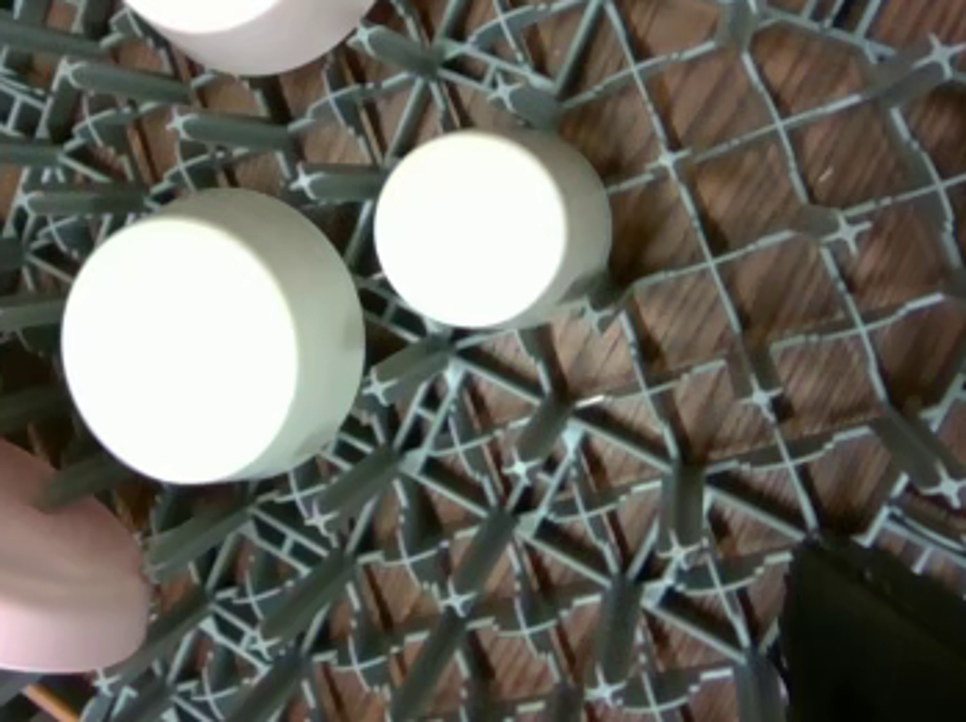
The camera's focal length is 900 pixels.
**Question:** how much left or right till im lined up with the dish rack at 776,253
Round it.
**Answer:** right 16 centimetres

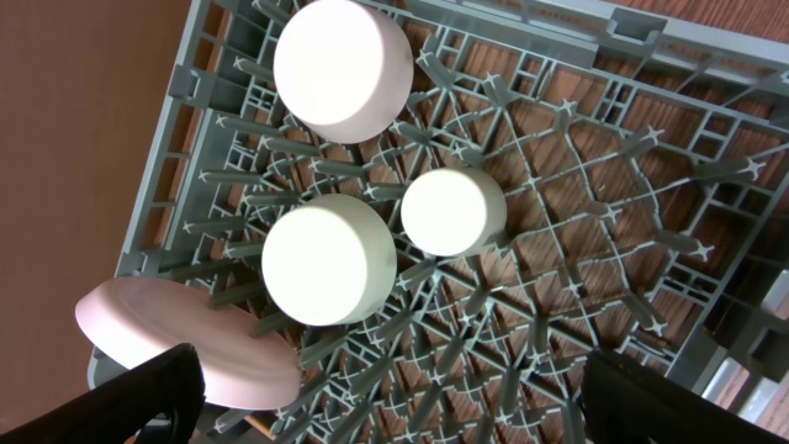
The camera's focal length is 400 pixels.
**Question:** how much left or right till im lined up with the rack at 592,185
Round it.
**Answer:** right 16 centimetres

